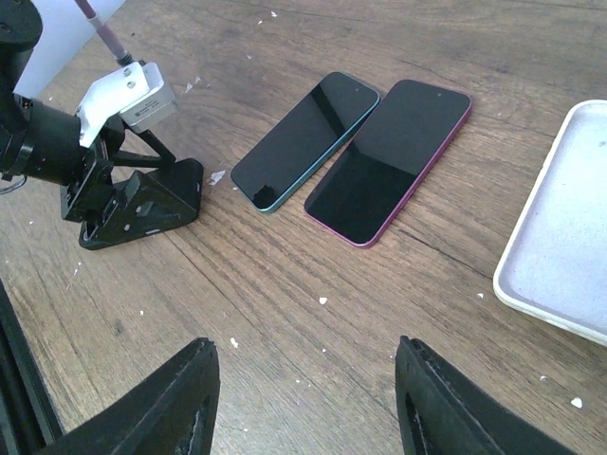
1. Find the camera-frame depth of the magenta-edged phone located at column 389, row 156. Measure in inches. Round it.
Somewhere near 11in.
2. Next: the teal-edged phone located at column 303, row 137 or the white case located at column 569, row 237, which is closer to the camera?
The white case is closer.
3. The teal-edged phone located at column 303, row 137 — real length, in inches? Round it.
Maybe 6in.
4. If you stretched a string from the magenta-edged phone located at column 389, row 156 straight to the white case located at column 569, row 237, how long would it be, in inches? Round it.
I get 5in.
